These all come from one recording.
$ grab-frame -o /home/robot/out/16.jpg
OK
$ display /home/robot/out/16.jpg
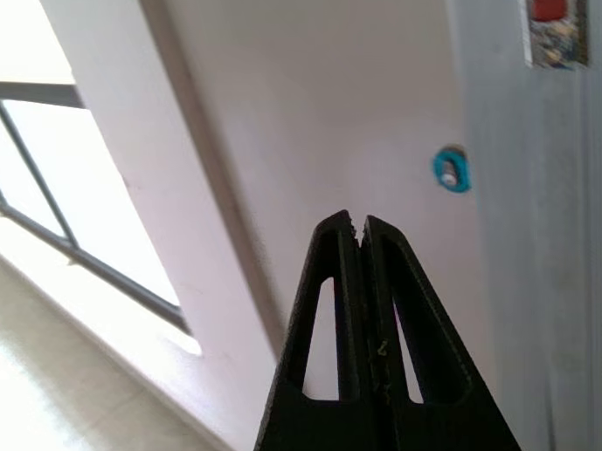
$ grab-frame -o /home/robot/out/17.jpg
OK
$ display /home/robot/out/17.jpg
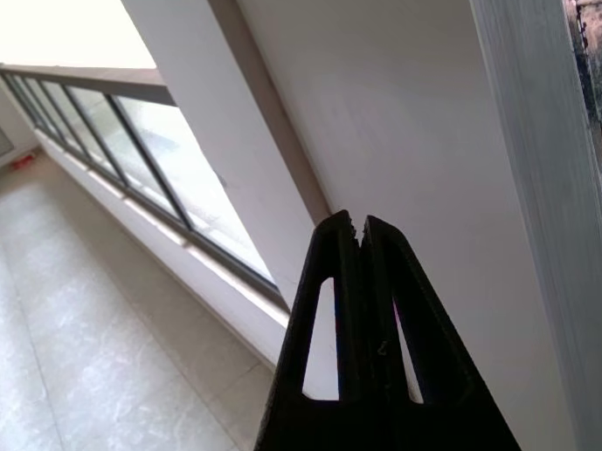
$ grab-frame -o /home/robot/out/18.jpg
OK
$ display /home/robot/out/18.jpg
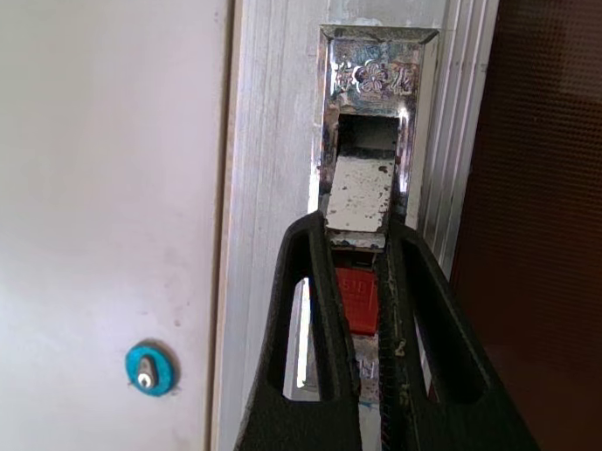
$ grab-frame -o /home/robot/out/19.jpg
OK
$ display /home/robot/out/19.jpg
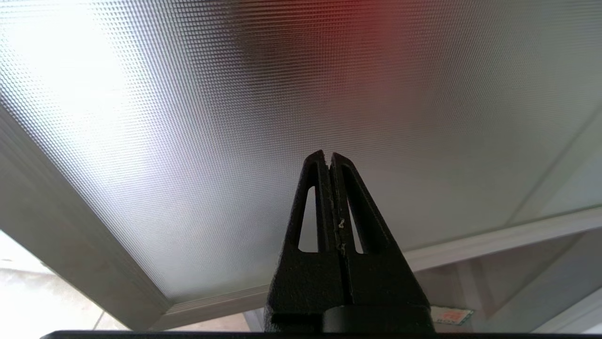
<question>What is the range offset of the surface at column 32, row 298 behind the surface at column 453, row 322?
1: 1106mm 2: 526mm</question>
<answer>2</answer>
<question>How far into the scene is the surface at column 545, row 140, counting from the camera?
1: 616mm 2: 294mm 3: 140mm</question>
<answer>2</answer>
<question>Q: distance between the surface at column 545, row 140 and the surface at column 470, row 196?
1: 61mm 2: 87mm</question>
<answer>2</answer>
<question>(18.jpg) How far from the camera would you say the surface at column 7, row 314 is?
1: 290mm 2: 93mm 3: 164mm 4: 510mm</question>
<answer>4</answer>
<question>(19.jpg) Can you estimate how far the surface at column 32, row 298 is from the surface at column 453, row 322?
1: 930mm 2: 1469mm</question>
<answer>2</answer>
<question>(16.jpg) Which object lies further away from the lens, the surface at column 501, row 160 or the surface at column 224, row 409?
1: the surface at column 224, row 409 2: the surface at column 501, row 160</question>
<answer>1</answer>
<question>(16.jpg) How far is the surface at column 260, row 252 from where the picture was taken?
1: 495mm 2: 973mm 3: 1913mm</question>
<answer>2</answer>
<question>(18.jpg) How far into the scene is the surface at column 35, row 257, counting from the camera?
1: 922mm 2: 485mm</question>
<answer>2</answer>
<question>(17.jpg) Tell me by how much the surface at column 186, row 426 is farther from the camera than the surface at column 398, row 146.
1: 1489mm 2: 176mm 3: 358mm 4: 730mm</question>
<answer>1</answer>
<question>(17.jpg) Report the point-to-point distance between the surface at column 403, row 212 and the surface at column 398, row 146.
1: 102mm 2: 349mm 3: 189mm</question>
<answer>1</answer>
